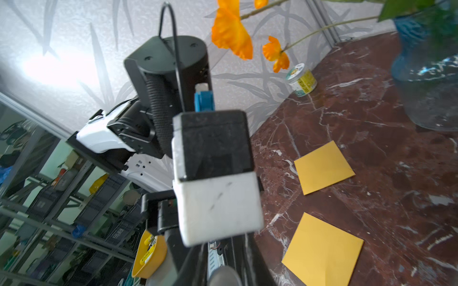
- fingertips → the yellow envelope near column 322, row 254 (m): 0.299
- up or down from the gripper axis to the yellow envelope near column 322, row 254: down
